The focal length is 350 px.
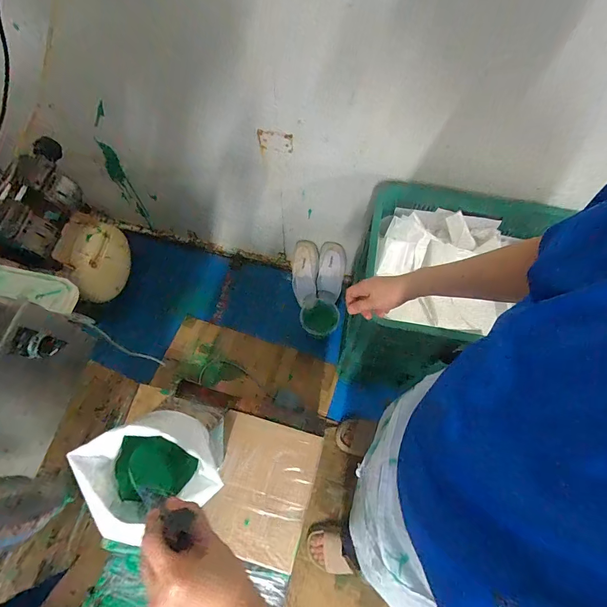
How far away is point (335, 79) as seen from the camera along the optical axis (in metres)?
0.671

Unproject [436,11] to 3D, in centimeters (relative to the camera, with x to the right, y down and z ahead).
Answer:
(16.7, -36.7, 43.8)

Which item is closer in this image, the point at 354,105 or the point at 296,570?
the point at 354,105

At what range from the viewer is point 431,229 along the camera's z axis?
0.889 m

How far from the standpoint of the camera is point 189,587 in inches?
10.68

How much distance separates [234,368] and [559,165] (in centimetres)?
107.0

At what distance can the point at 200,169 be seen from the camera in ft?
3.490

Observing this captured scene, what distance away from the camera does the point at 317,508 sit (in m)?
1.109

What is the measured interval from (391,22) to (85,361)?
865 mm

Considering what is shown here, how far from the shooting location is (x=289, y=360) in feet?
4.169

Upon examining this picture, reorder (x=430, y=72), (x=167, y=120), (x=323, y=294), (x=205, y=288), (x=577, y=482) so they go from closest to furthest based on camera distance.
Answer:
(x=577, y=482), (x=430, y=72), (x=167, y=120), (x=323, y=294), (x=205, y=288)

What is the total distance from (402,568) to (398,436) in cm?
15.0

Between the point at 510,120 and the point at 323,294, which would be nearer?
the point at 510,120

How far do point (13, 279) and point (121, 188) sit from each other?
0.776 m

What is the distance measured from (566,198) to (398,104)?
46.6 centimetres

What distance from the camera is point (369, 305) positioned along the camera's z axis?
0.573 metres

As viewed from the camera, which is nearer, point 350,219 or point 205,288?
point 350,219

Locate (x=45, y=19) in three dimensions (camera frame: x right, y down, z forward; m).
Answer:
(-0.536, -0.590, 0.725)

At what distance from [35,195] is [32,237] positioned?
112 mm

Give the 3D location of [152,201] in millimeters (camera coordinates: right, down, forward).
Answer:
(-541, -363, 1245)

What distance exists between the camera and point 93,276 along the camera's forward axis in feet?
3.672

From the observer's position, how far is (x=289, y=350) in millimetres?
1287

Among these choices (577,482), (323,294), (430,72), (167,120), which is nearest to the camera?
(577,482)
